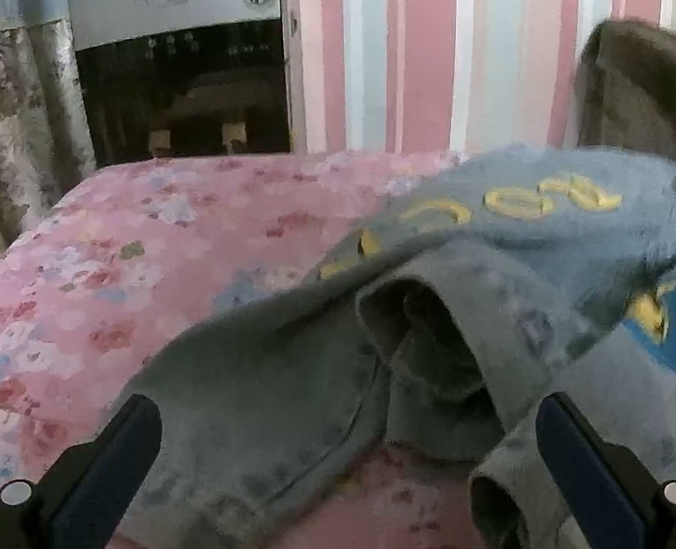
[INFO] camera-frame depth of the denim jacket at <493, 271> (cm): 19.2
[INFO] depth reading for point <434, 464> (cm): 20.1
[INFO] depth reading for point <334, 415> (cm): 22.2
